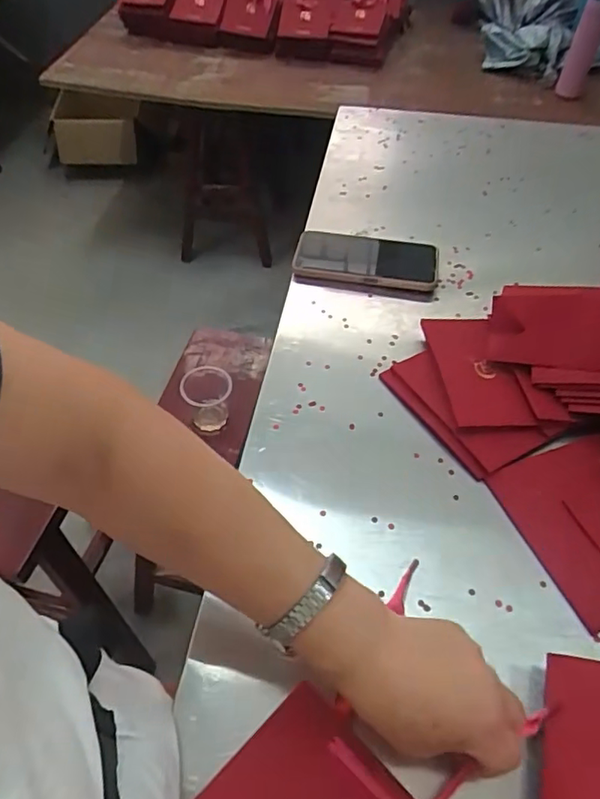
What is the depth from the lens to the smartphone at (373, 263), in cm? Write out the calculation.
Edge pixels: (294, 254), (437, 271)
Physical size across the view ≈ 17.0 cm
Size in pixels = √((437 − 294)² + (271 − 254)²) = 144 px
Focal length ≈ 560 px
Depth = focal length × physical size / size in pixels = 560 × 17.0 / 144 = 66.1 cm
